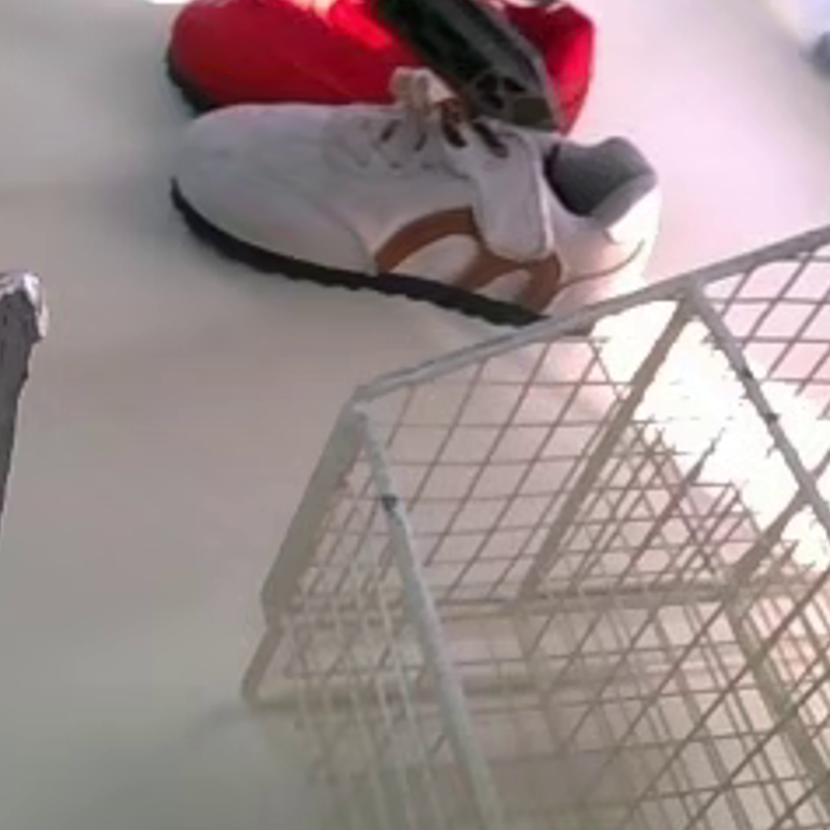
Drawing a vertical divider line midway between the small white shoe seen at (418, 201) and the small red shoe seen at (278, 43), which side of it is the small red shoe seen at (278, 43) on, left or right?
left
To push the small red shoe seen at (278, 43) out of the shot without it ever being centred, should the camera turn left or right?
right
